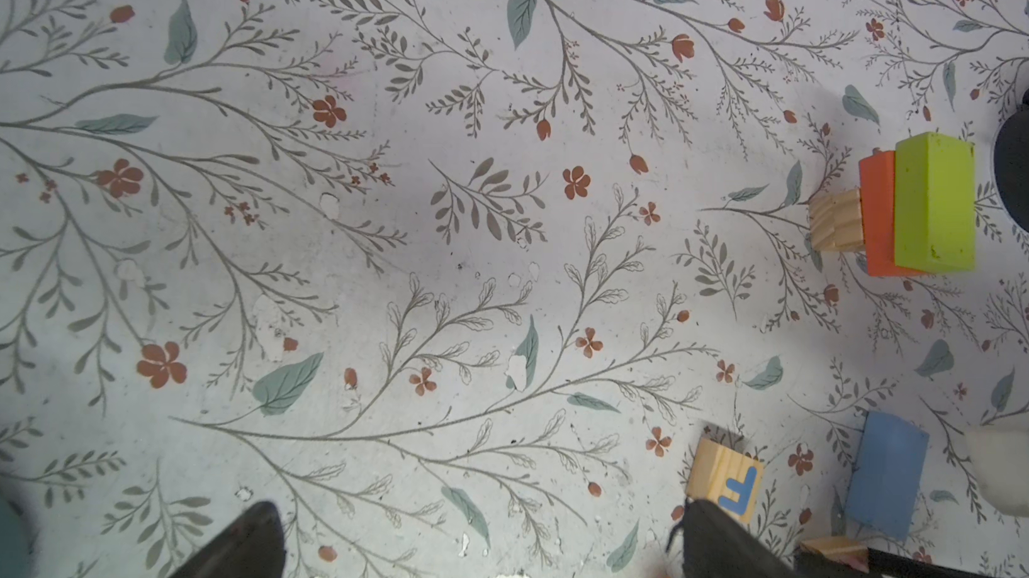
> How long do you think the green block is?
about 63 mm
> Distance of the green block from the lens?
about 204 mm
